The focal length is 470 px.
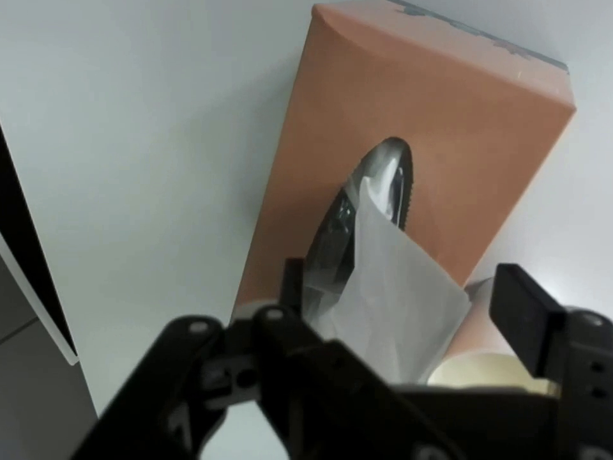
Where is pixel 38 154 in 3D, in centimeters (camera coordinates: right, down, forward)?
(-29.0, -8.1, 51.4)

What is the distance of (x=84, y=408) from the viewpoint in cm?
126.6

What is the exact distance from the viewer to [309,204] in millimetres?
246

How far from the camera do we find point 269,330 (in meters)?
0.114

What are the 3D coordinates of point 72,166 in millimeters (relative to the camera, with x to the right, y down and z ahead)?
(-246, -67, 498)

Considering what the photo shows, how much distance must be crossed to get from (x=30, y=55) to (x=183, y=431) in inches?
18.98

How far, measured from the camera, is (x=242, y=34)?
0.355 meters

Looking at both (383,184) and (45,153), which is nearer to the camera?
(383,184)

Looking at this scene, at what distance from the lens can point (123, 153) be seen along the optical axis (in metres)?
0.459

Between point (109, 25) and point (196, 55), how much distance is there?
8.9 cm

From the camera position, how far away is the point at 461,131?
0.199 m

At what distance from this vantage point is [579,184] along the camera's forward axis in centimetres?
29.9

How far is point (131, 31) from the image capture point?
395mm

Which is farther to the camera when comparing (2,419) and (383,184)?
(2,419)

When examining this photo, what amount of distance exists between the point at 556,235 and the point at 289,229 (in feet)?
0.625

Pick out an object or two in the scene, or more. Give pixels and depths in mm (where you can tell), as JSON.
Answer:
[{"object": "white paper cup", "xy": [486, 370], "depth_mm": 331}, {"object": "white tissue", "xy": [396, 281]}, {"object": "orange tissue box", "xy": [447, 128], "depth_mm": 201}]

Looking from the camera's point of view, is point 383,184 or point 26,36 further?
point 26,36

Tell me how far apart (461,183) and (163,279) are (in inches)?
15.34
